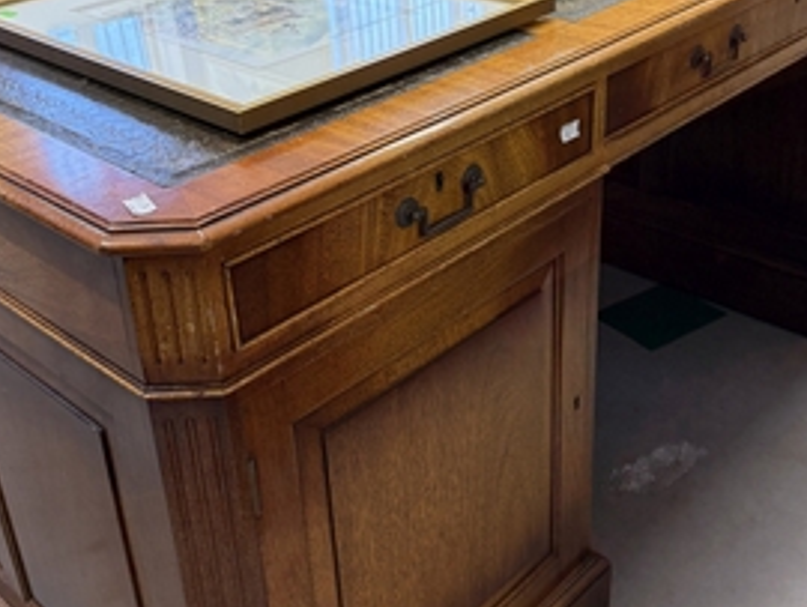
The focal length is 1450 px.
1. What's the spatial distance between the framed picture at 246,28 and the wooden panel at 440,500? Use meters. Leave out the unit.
0.534
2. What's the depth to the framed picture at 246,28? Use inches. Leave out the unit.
57.2
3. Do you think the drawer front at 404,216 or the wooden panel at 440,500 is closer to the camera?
drawer front
